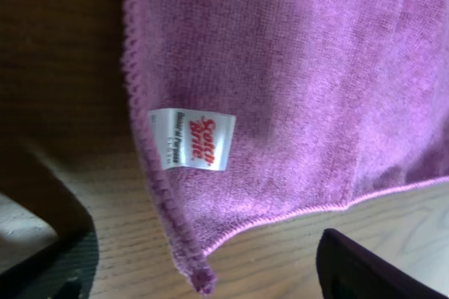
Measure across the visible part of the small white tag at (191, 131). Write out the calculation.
True size ≈ 2.1 cm
Edges: (191, 166), (192, 109)
Size in the image = √((192 - 191)² + (166 - 109)²) = 57 px
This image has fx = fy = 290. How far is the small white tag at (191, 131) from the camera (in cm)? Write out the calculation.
Depth = focal length × true size / size in the image = 290 × 2.1 / 57 = 10.7 cm
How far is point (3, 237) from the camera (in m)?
0.081
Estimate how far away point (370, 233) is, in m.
0.233
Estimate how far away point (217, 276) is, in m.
0.140
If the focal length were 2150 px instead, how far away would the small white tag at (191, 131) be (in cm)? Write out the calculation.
Depth = focal length × true size / size in the image = 2150 × 2.1 / 57 = 79.2 cm
